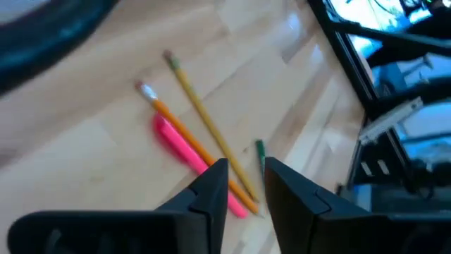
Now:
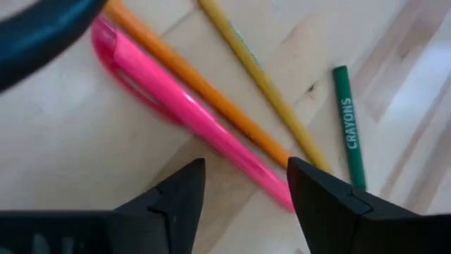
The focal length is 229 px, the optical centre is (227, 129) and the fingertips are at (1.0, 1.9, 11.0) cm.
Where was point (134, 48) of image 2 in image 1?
[170, 125]
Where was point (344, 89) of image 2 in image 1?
[261, 151]
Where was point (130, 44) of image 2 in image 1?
[168, 125]
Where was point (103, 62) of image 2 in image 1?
[155, 133]
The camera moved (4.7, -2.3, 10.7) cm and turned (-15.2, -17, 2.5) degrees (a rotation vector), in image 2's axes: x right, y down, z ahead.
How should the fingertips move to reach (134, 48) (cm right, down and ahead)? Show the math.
In image 1: (170, 125)
Lens distortion: small
Without the rotation = (170, 125) rotated by (15.2, 17, -2.5) degrees = (237, 64)
Parallax in x = 237 - 134 = 103 px
Pixels from centre = 237 - 227 = 10 px
Depth = (focal length · move right - pixels from centre · move ahead) / parallax = (229 · 4.7 - 10 · 10.7) / 103 = (1076.3 - 107) / 103 = 969.3 / 103 = 9.4 cm
Right of the camera = (x - centre x) · depth / focal length = (134 - 227) · 9.4 / 229 = -3.8 cm
Down from the camera = (y - centre y) · depth / focal length = (48 - 129) · 9.4 / 229 = -3.3 cm
From the fingertips = (right, down, depth) - fingertips = (-3.8, -3.3, 9.4) - (1.0, 1.9, 11.0) = (-4.8, -5.2, -1.6) cm
Would the fingertips close on that exact spot? no
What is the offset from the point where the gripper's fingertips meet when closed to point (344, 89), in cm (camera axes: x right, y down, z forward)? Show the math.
In image 1: (261, 151)
Lens distortion: small
Without the rotation = (261, 151) rotated by (15.2, 17, -2.5) degrees = (337, 85)
Parallax in x = 337 - 344 = -7 px, too small to triangulate
Depth ≈ 14.3 cm
Right of the camera = (x - centre x) · depth / focal length = (344 - 227) · 14.3 / 229 = 7.3 cm
Down from the camera = (y - centre y) · depth / focal length = (89 - 129) · 14.3 / 229 = -2.5 cm
From the fingertips = (right, down, depth) - fingertips = (7.3, -2.5, 14.3) - (1.0, 1.9, 11.0) = (6.3, -4.4, 3.3) cm
Would the fingertips close on that exact spot? no
